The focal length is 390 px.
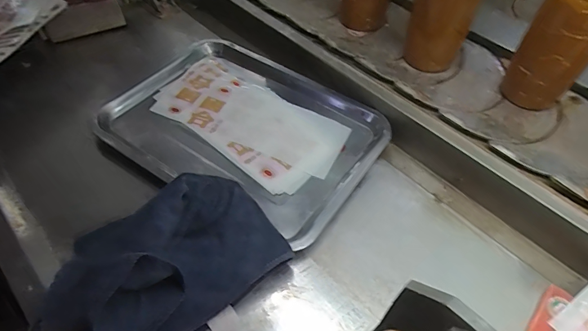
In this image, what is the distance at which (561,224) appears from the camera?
1.487 ft

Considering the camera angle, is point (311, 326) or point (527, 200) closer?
point (311, 326)

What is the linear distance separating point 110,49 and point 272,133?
38.3 centimetres

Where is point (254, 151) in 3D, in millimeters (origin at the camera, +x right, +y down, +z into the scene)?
(-53, -18, 515)

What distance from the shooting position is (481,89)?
568 millimetres

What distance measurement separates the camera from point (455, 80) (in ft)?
1.91

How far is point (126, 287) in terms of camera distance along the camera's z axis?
1.047 feet

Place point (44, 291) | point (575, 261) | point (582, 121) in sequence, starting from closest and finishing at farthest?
point (44, 291) < point (575, 261) < point (582, 121)

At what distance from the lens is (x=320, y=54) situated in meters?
0.62

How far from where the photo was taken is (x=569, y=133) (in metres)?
0.51

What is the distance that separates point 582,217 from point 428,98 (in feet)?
0.77

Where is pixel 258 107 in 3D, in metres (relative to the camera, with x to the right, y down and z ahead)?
(-0.052, -0.086, 0.570)

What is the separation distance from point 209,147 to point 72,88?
0.30 meters

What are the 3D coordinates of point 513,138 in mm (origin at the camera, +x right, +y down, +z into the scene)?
(287, -35, 504)

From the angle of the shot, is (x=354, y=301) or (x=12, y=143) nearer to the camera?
(x=354, y=301)

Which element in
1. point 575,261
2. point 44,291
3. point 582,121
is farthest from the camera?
point 582,121

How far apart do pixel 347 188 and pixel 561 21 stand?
0.32 metres

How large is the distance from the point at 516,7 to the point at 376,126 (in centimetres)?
41.4

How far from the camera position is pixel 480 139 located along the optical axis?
499mm

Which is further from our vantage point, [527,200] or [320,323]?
[527,200]

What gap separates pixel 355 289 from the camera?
0.40 m

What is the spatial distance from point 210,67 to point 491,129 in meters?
0.43

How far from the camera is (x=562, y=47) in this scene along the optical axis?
0.47 metres
